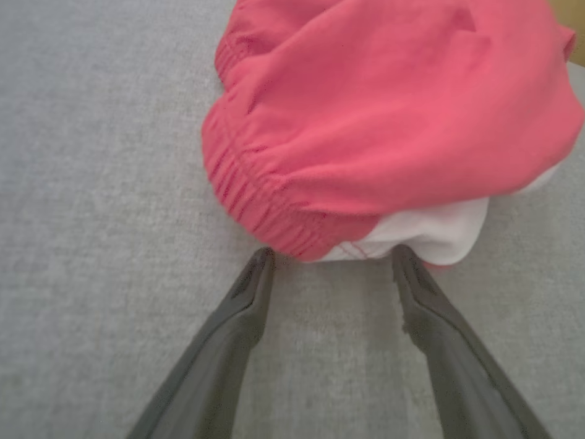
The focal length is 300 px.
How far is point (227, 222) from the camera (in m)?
0.108
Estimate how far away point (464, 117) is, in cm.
8.7
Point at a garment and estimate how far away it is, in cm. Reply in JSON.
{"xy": [396, 109], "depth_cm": 9.0}
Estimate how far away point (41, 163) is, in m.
0.101
